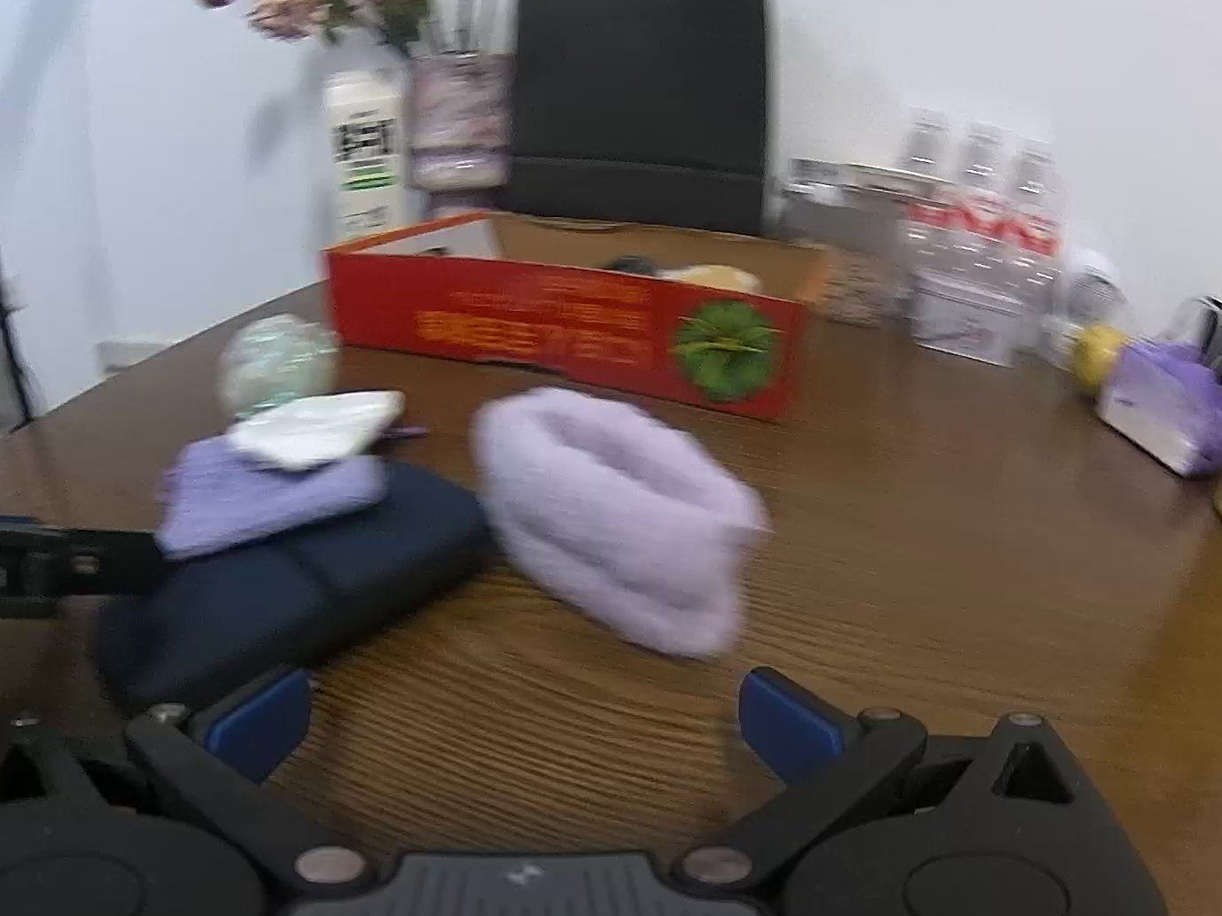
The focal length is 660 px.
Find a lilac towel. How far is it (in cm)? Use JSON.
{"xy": [605, 503], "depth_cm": 17.9}
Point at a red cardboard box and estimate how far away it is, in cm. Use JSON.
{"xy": [472, 287], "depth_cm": 38.2}
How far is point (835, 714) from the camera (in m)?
0.10
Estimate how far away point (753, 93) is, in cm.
45.3
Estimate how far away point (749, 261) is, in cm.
49.9
